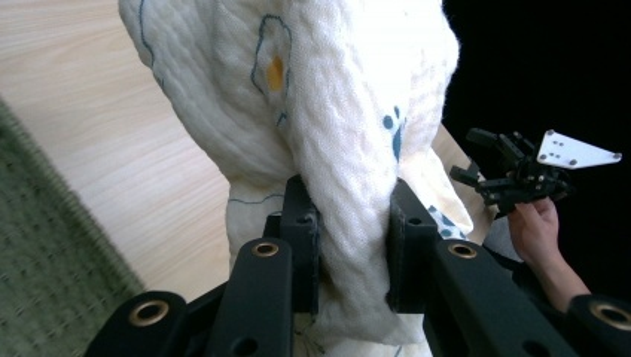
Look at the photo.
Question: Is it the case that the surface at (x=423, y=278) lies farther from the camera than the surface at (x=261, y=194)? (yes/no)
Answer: no

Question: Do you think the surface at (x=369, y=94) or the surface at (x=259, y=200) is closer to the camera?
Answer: surface at (x=369, y=94)

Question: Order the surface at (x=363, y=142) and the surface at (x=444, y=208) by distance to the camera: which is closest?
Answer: surface at (x=363, y=142)

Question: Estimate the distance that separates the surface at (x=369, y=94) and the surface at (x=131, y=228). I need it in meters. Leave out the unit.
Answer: 0.270

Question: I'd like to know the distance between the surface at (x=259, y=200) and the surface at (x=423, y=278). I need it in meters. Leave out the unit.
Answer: 0.064

